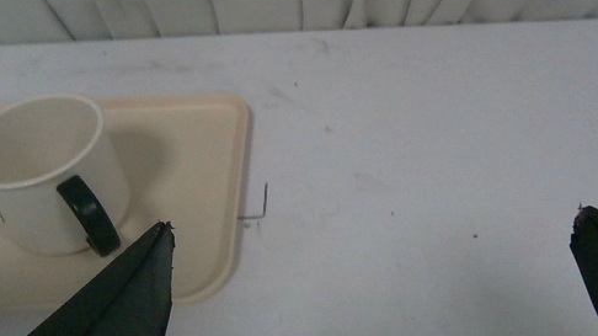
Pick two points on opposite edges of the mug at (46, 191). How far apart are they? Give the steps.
Actual span ≈ 11.6 cm
Edges: (17, 105), (68, 252)
Apparent span = √((68 - 17)² + (252 - 105)²) = 156 px
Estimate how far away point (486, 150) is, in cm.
44.2
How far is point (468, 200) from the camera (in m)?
0.400
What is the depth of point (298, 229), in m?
0.382
